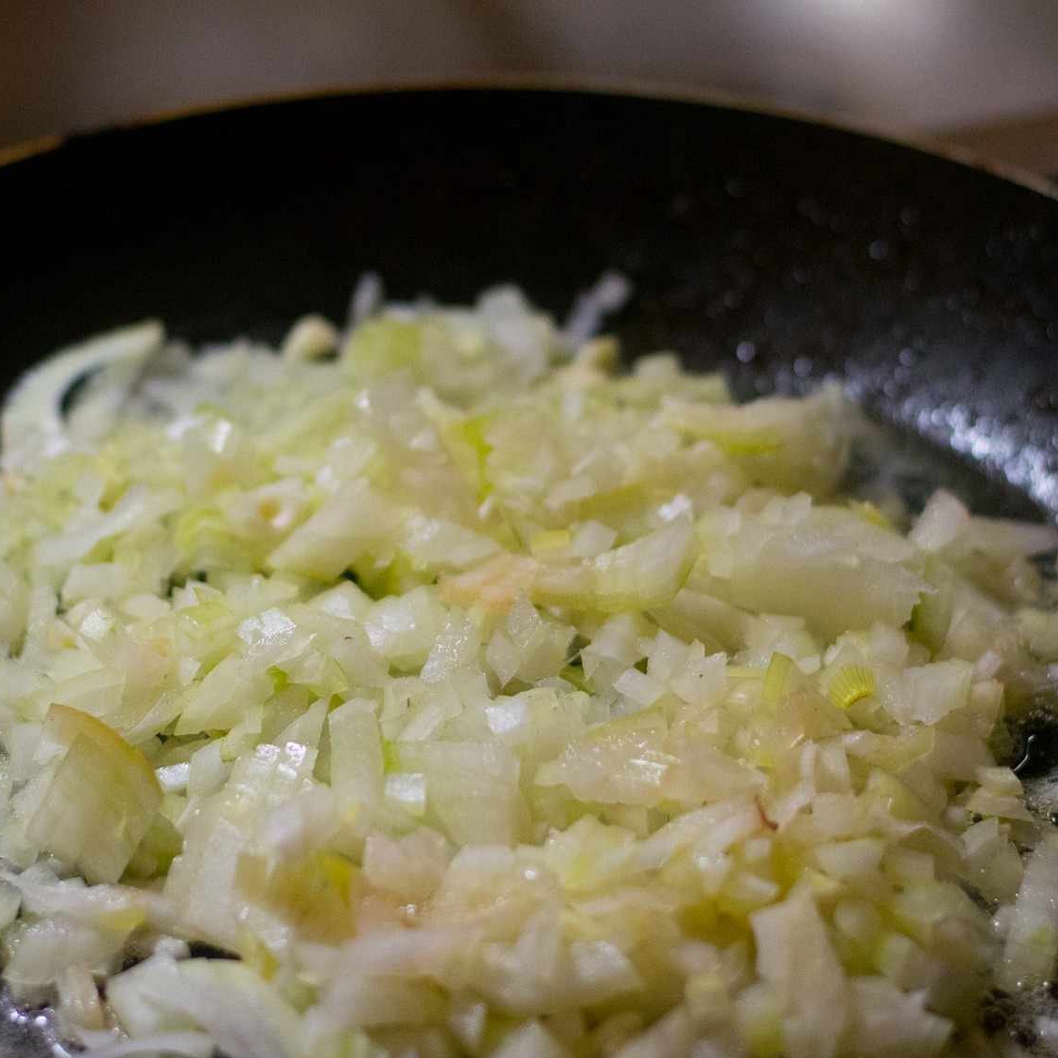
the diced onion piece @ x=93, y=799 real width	0.014 m
